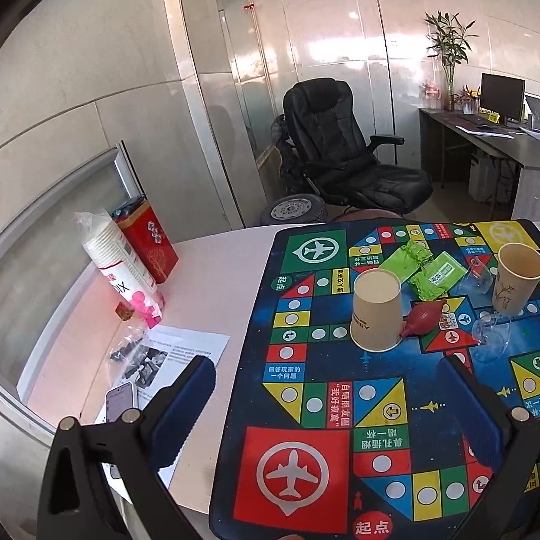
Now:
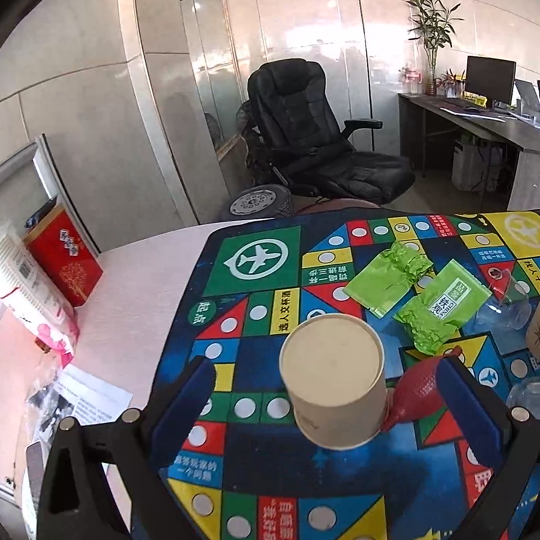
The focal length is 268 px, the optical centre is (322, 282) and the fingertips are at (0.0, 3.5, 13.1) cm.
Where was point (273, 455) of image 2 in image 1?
[337, 358]
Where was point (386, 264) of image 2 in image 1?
[404, 254]
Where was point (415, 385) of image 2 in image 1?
[420, 313]
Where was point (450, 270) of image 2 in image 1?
[442, 257]
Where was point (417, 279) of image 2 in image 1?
[422, 263]
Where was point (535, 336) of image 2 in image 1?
[495, 296]
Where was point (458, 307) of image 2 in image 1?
[446, 278]
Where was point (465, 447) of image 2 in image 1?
[450, 354]
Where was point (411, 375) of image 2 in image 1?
[417, 309]
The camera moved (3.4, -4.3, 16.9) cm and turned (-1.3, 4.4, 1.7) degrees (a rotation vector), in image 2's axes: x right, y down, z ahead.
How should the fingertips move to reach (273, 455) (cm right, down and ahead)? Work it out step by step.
In image 1: (337, 358)
Lens distortion: too large to triangulate
Depth by eye ~ 17.2 cm
Right of the camera ~ -3.8 cm
Down from the camera ~ 13.3 cm
Offset = (right, down, depth) - fingertips = (-3.8, 13.3, 17.2) - (0.0, 3.5, 13.1) = (-3.8, 9.8, 4.1) cm
Would the fingertips close on that exact spot? no
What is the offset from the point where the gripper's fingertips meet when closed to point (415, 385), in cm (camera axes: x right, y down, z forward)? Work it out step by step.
In image 1: (420, 313)
Lens distortion: too large to triangulate
Depth by eye ~ 16.8 cm
Right of the camera ~ 6.4 cm
Down from the camera ~ 7.1 cm
Offset = (right, down, depth) - fingertips = (6.4, 7.1, 16.8) - (0.0, 3.5, 13.1) = (6.4, 3.6, 3.7) cm
Would the fingertips close on that exact spot? no
